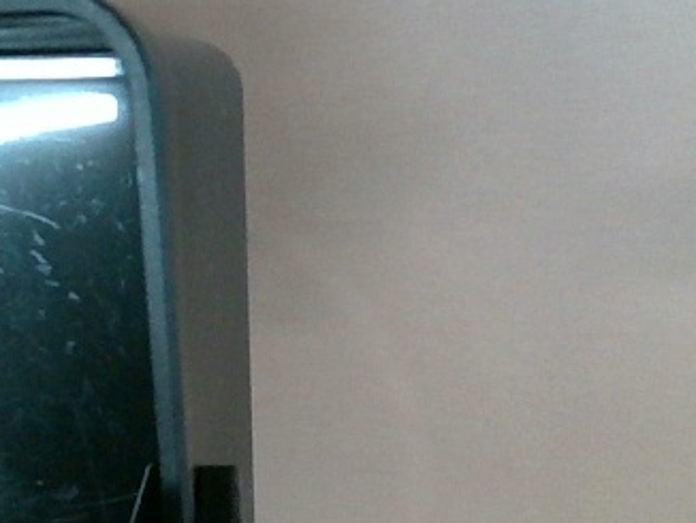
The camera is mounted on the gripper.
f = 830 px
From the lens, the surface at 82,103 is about 18.3cm away.
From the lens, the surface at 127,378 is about 20.3cm away.
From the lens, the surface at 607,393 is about 31.3cm away.
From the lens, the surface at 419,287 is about 30.0cm away.
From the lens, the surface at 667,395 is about 31.4cm away.
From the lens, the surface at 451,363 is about 31.0cm away.
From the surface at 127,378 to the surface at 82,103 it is 6.9cm.
